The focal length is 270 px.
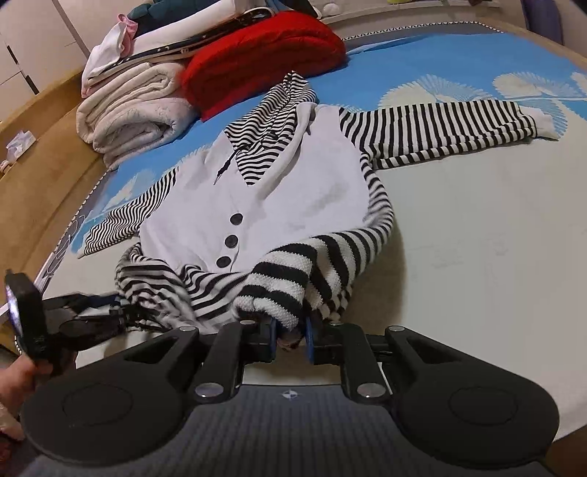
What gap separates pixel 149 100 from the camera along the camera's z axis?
0.866 metres

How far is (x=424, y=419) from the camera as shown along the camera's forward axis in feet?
0.143

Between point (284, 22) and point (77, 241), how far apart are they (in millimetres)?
1004

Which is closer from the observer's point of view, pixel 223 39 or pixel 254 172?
pixel 254 172

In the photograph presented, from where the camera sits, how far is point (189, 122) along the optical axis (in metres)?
0.951

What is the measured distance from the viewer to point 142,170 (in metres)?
0.851

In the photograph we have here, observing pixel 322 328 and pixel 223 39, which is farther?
pixel 223 39

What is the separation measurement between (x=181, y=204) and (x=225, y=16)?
2.426 ft

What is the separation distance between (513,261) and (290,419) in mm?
240

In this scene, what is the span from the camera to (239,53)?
2.280 ft

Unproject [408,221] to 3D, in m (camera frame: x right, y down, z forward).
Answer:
(0.121, -0.027, 0.268)

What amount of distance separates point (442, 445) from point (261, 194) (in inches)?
15.35

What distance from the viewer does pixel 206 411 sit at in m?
0.049

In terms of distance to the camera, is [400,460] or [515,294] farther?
[515,294]

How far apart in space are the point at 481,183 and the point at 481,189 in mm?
12

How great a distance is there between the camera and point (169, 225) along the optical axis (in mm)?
465

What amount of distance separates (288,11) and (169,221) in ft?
2.805

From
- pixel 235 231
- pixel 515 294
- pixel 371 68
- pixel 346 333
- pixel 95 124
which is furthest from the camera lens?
pixel 95 124

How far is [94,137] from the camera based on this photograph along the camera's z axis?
0.955 meters

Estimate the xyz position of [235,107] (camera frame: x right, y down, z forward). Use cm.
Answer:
(-20.1, -48.0, 84.7)

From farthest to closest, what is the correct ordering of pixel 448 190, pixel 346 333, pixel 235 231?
1. pixel 235 231
2. pixel 448 190
3. pixel 346 333

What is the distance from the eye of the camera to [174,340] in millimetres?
82

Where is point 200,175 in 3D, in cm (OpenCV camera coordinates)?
(-19.2, -14.6, 52.9)
